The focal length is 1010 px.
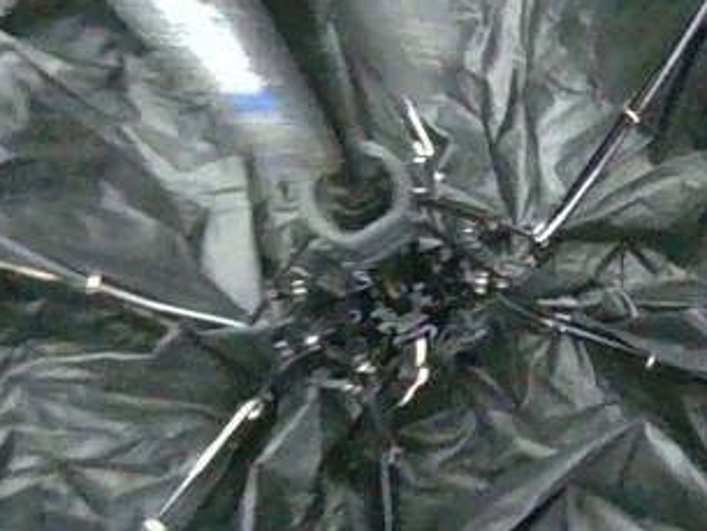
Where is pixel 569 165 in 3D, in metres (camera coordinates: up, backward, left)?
(0.034, -0.343, -0.074)

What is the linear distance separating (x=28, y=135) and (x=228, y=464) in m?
0.144

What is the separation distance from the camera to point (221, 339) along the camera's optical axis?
33.0cm

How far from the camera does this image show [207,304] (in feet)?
1.120

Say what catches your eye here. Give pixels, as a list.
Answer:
- hub [367, 244]

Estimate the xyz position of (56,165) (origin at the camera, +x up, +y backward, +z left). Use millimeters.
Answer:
(34, -374, 103)

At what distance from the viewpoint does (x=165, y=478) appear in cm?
33.0

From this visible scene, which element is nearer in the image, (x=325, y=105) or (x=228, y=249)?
(x=325, y=105)

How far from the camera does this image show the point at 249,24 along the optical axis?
0.090m

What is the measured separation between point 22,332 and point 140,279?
0.047 metres

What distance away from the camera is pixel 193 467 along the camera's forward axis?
319mm

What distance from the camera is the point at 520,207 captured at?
0.340 m

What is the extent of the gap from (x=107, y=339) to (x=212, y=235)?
5.0 cm

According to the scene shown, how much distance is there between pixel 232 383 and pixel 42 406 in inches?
2.61

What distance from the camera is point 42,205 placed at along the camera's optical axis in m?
0.365

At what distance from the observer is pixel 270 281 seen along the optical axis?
0.350 meters
